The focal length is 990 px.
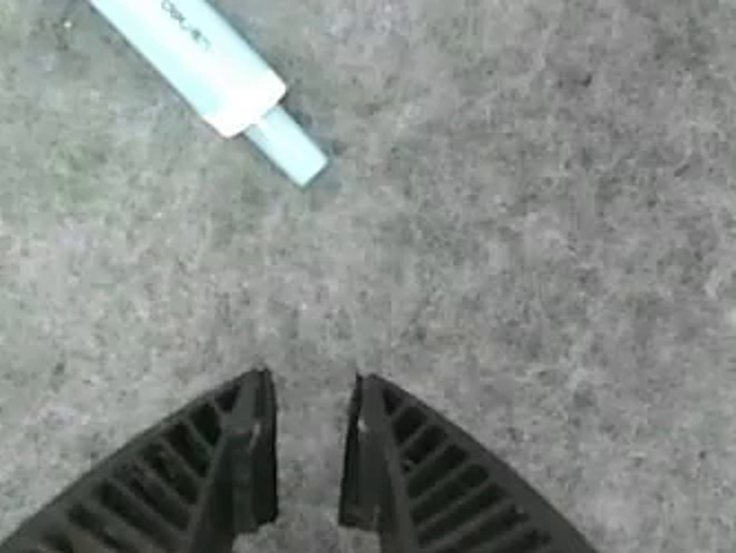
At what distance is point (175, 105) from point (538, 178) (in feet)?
0.172

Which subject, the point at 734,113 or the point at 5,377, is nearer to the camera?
the point at 5,377

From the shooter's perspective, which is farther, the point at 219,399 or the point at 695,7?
the point at 695,7

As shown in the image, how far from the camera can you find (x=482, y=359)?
14.2 cm

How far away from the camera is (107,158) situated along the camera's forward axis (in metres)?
0.133

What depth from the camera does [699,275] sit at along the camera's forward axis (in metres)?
0.148

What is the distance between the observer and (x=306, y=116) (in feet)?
0.453

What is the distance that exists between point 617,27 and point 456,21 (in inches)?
0.97

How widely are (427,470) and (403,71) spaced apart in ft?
0.190

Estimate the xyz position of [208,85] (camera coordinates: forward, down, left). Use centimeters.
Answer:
(12.6, -2.4, 2.0)

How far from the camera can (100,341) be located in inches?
5.20

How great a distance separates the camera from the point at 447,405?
141 mm

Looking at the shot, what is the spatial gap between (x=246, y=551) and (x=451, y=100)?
2.70 inches

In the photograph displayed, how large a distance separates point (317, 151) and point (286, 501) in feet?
0.155

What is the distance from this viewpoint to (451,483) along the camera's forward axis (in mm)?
111

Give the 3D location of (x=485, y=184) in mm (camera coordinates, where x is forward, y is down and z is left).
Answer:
(143, -13, -17)

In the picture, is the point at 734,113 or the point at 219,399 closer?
the point at 219,399

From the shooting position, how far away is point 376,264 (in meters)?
0.139

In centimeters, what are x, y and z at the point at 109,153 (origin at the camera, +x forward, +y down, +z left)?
(13.3, -1.6, 3.5)

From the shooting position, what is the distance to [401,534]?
0.104m

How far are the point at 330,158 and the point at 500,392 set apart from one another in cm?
4.1
